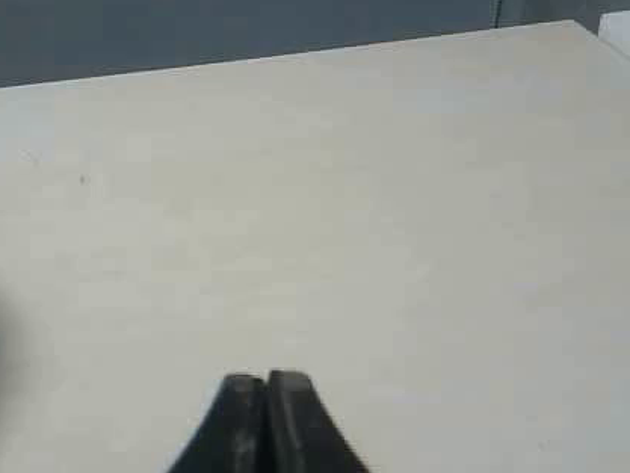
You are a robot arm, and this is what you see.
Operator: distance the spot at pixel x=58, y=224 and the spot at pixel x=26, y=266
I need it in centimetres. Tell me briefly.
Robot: Just about 4.4 centimetres.
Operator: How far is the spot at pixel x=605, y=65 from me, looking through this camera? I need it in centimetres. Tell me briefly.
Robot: 63.1 centimetres.
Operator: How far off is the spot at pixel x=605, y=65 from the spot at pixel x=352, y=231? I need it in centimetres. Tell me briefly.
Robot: It comes to 31.0 centimetres.
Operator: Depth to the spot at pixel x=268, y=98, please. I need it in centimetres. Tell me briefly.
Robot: About 60.6 centimetres.
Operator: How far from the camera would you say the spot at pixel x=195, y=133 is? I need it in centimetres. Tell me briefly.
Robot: 56.3 centimetres, roughly.
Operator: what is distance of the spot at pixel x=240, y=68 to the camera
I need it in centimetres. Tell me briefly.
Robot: 65.9 centimetres from the camera.
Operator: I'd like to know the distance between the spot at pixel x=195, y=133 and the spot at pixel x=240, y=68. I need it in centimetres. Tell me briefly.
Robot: roughly 12.2 centimetres
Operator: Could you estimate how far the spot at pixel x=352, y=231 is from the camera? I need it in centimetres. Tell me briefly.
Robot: It's roughly 45.4 centimetres from the lens.
